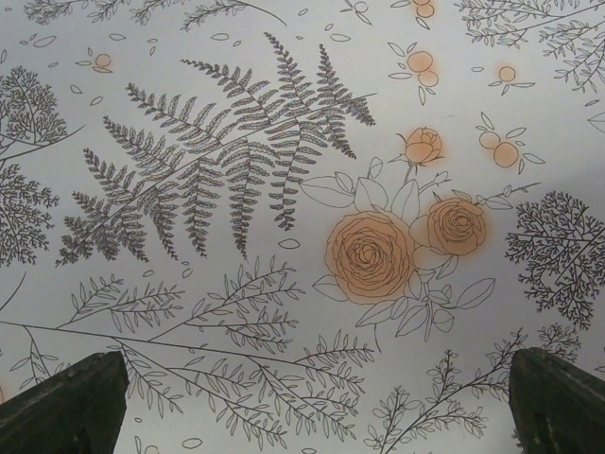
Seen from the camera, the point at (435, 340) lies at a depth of 17.2 cm.
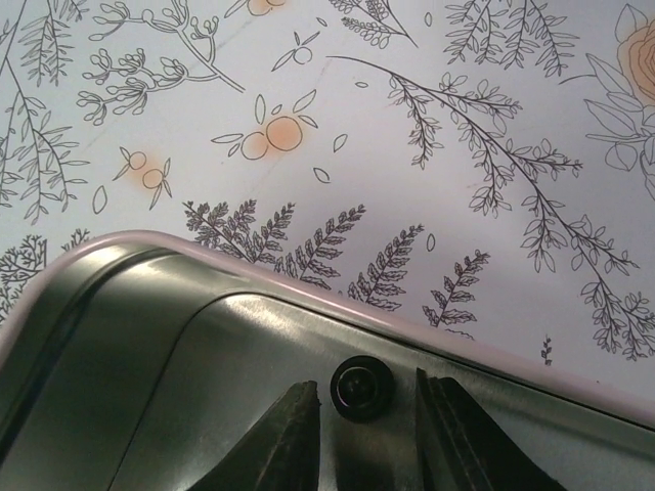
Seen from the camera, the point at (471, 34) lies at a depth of 14.3 cm.
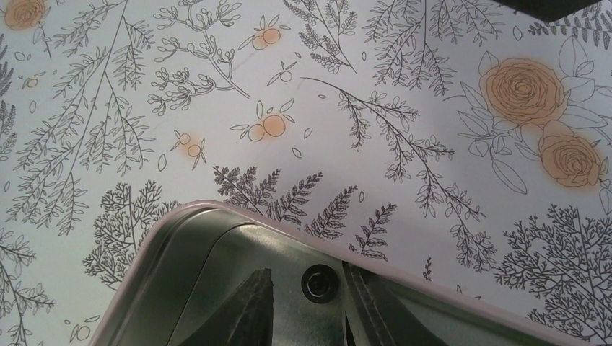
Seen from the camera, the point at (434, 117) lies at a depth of 15.8 cm.
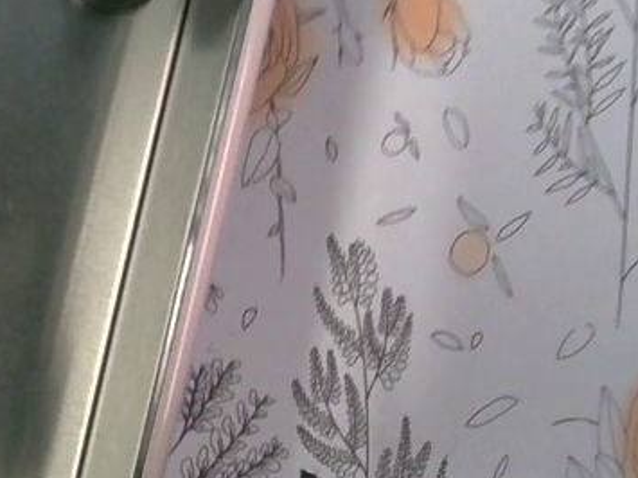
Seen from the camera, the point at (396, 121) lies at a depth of 15.6 cm.
